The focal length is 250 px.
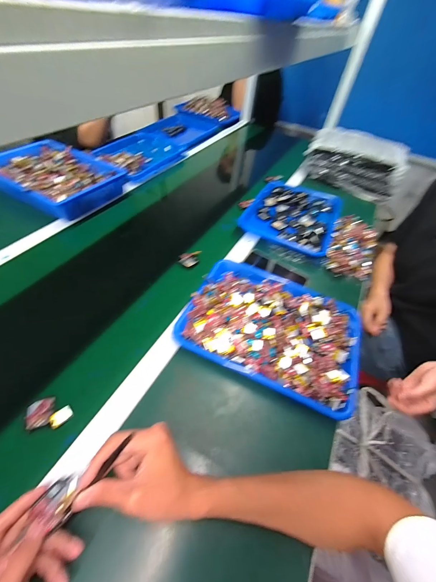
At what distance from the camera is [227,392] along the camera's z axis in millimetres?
431

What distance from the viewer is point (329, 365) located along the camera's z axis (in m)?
0.460

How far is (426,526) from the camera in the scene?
0.840ft

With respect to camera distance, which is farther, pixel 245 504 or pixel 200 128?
pixel 200 128

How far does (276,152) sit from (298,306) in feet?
5.378

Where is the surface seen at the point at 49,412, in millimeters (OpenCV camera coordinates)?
(-247, 178, 368)

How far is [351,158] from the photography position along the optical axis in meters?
0.935

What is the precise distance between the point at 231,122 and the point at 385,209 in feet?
3.507

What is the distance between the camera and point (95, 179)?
2.551 ft

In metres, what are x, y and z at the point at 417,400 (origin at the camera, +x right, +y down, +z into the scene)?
(0.374, 0.205, 0.471)

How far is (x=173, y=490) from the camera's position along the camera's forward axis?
0.890 feet

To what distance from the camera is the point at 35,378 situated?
0.502 meters

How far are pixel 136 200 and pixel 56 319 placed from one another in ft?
1.577

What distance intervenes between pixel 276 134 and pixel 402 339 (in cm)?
161.7

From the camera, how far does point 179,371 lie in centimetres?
44.1

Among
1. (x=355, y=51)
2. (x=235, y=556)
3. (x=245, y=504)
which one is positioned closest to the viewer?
(x=245, y=504)

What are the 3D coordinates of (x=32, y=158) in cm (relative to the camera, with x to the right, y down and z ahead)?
(-55.9, -40.0, 76.0)

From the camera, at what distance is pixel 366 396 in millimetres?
699

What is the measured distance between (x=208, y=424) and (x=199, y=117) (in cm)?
136.8

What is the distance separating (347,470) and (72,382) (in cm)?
63.2

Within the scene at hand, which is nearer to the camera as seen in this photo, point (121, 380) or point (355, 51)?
point (121, 380)

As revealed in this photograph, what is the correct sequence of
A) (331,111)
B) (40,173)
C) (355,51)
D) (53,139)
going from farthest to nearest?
(331,111) > (355,51) > (53,139) > (40,173)

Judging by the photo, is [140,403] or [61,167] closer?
[140,403]
